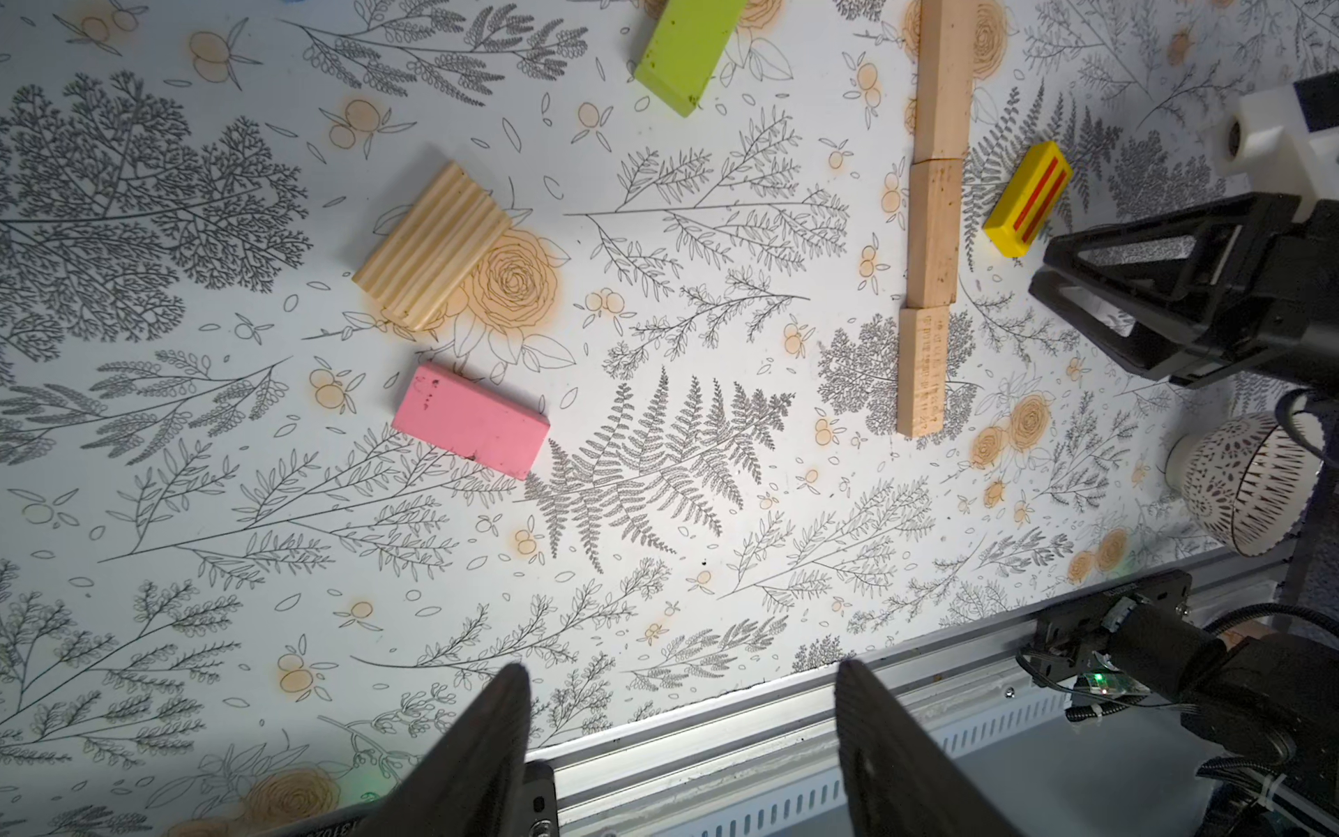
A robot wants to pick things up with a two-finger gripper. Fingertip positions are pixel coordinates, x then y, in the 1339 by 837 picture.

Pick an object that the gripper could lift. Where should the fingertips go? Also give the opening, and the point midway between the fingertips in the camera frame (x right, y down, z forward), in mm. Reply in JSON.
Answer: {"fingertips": [[999, 176], [1046, 227]], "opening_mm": 54, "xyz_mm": [219, -126, 296]}

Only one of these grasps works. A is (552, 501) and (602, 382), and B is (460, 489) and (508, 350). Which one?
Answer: B

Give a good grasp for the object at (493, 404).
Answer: [[453, 470], [501, 366]]

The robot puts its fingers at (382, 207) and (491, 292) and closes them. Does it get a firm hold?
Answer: Yes

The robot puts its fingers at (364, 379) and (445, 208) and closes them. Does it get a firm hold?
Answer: No

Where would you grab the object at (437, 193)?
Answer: [[381, 200], [490, 296]]

